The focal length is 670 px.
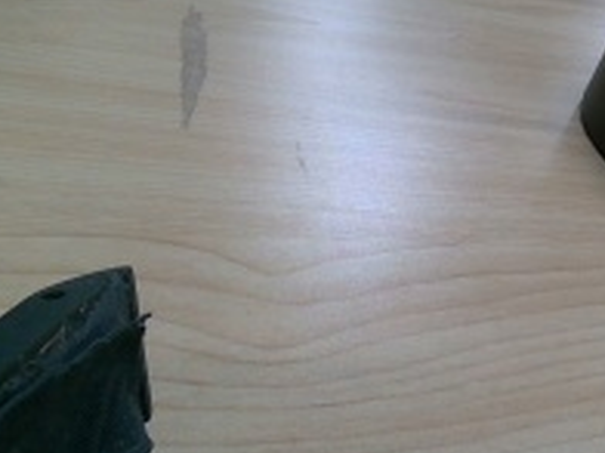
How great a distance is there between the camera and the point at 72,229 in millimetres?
181

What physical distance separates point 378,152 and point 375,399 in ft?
0.340

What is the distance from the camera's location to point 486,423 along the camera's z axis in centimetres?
15.0

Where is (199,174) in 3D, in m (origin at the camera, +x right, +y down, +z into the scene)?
(-0.029, -0.015, 0.207)

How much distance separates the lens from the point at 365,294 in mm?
178

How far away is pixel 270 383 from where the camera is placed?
0.152 metres

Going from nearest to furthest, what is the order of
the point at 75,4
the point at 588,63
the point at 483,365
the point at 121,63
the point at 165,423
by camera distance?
1. the point at 165,423
2. the point at 483,365
3. the point at 121,63
4. the point at 75,4
5. the point at 588,63

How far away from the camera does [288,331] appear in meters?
0.164

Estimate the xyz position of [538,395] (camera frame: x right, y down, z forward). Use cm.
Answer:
(5.9, 4.2, 15.8)

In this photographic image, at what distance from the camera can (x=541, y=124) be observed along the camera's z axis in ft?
0.882

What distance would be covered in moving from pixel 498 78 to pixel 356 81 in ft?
0.234

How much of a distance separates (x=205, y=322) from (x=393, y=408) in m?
0.049

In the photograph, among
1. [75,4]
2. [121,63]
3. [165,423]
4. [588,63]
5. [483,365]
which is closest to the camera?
[165,423]

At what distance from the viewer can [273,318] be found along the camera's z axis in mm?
166

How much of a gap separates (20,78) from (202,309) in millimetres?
113

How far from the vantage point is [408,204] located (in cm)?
21.1

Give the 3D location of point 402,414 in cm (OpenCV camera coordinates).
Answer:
(2.3, 4.3, 14.9)

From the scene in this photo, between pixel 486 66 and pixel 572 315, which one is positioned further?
pixel 486 66

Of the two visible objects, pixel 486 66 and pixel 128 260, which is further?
pixel 486 66

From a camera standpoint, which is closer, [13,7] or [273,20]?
[13,7]

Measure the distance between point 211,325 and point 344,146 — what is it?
0.092m

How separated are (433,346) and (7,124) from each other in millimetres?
139

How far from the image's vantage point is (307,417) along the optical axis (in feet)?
0.477
